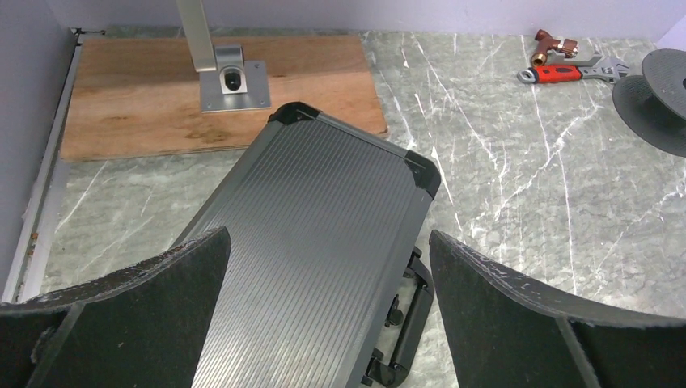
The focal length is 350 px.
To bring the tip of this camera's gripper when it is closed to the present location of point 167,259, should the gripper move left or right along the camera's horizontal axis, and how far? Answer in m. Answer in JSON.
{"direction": "left", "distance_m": 0.046}

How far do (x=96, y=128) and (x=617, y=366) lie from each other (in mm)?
564

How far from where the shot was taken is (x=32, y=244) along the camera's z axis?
1.350 feet

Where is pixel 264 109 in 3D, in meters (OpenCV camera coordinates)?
(-0.114, -0.128, 0.515)

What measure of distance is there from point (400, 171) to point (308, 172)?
0.332ft

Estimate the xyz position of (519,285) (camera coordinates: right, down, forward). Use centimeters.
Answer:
(4.5, 2.3, 8.7)

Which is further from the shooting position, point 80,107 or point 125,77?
point 125,77

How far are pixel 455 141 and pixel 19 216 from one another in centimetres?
60.3

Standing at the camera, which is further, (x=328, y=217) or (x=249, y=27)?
(x=249, y=27)

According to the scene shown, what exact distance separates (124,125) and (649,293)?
75.0cm

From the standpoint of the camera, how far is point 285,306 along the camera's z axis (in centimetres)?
30.5

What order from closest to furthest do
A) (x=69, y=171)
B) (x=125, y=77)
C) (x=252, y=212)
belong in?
(x=252, y=212) < (x=69, y=171) < (x=125, y=77)

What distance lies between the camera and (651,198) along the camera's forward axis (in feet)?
1.812

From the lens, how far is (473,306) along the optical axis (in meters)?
0.100

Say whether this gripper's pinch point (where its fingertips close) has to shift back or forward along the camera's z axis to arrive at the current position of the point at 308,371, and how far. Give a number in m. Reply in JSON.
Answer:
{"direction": "forward", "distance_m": 0.134}

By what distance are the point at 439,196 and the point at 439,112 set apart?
0.162m

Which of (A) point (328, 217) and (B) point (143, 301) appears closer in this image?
(B) point (143, 301)

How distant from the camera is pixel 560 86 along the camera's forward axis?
653mm

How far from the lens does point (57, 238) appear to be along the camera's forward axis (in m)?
0.401

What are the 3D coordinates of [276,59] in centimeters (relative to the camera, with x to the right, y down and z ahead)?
(-10.7, -22.3, 56.6)

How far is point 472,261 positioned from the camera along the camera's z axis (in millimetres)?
105

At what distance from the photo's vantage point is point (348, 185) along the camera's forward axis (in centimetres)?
37.2

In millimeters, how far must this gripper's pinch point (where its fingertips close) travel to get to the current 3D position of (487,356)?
77

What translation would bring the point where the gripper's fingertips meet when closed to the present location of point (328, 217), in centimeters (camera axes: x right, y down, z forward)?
(-0.8, 0.4, 20.1)

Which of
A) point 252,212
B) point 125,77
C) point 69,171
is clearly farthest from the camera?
point 125,77

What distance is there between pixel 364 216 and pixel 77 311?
0.301m

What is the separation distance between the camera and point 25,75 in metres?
0.467
